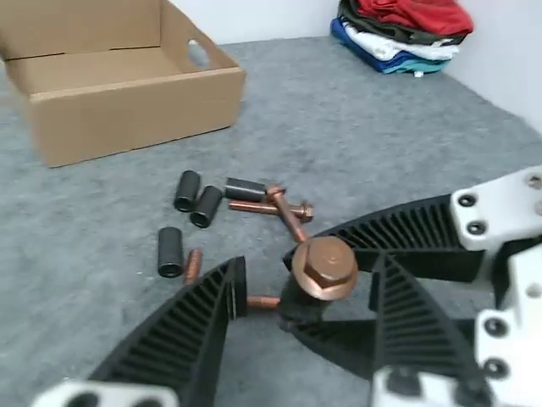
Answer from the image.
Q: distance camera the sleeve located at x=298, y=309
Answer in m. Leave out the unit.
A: 0.131
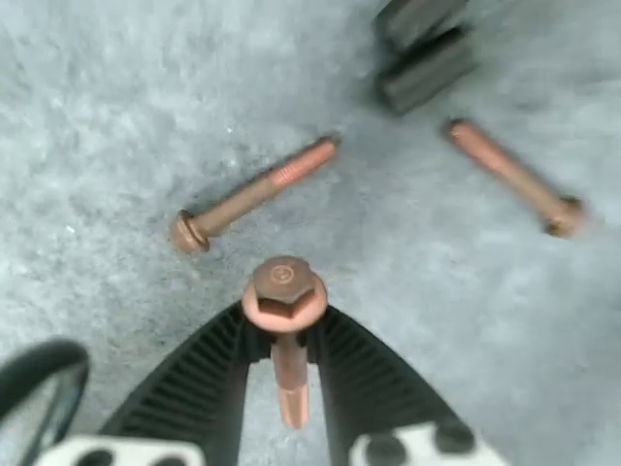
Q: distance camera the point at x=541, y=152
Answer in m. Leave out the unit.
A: 0.190
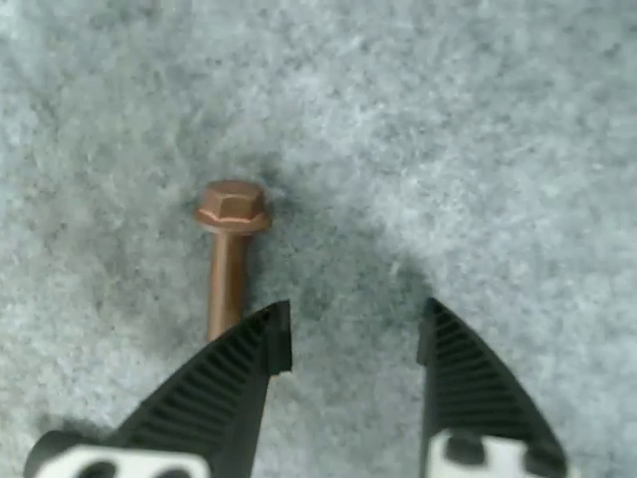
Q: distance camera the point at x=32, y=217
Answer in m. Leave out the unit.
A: 0.139
